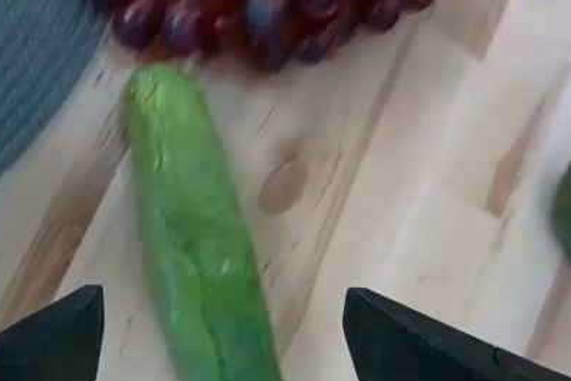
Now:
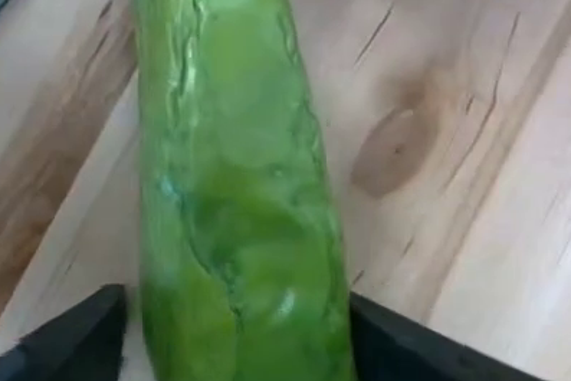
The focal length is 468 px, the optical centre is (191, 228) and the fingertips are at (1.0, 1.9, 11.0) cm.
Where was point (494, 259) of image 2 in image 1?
[349, 250]
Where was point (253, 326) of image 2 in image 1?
[208, 280]
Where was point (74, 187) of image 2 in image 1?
[94, 218]
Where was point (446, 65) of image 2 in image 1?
[309, 136]
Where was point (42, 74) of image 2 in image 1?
[73, 153]
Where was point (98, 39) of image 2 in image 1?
[105, 132]
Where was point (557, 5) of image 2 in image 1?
[369, 100]
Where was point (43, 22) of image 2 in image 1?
[74, 125]
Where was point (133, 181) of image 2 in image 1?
[131, 213]
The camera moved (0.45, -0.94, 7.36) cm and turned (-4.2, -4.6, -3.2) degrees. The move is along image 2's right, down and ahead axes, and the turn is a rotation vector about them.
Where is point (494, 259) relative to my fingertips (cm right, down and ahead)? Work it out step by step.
Same point in image 1: (349, 250)
Lens distortion: small
With the camera's turn undone = (349, 250) rotated by (4.2, 4.6, 3.2) degrees = (391, 226)
Shift in x = 391 − 494 = -103 px
Pixels from centre = 391 − 191 = 200 px
Depth = (focal length × move right − pixels from centre × move ahead) / shift = (468 × 0.45 − 200 × 7.36) / (-103) = (210.6 − 1472) / (-103) = -1261.4 / (-103) = 12.2 cm
Right of the camera = (x − centre x) × depth / focal length = (494 − 191) × 12.2 / 468 = 7.9 cm
Down from the camera = (y − centre y) × depth / focal length = (259 − 228) × 12.2 / 468 = 0.8 cm
From the fingertips = (right, down, depth) − fingertips = (7.9, 0.8, 12.2) − (1.0, 1.9, 11.0) = (6.9, -1.1, 1.2) cm
Between the fingers? no
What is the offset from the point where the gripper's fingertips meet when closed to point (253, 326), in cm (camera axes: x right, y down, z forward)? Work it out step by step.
Same point in image 1: (208, 280)
Lens distortion: small
With the camera's turn undone = (208, 280) rotated by (4.2, 4.6, 3.2) degrees = (244, 248)
Shift in y = 248 − 326 = -78 px
Pixels from centre = 248 − 228 = 20 px
Depth = (focal length × move down − pixels from centre × move ahead) / shift = (468 × (-0.94) − 20 × 7.36) / (-78) = (-439.92 − 147.2) / (-78) = -587.12 / (-78) = 7.5 cm
Right of the camera = (x − centre x) × depth / focal length = (253 − 191) × 7.5 / 468 = 1.0 cm
Down from the camera = (y − centre y) × depth / focal length = (326 − 228) × 7.5 / 468 = 1.6 cm
From the fingertips = (right, down, depth) − fingertips = (1.0, 1.6, 7.5) − (1.0, 1.9, 11.0) = (0.0, -0.3, -3.5) cm
Between the fingers? maybe
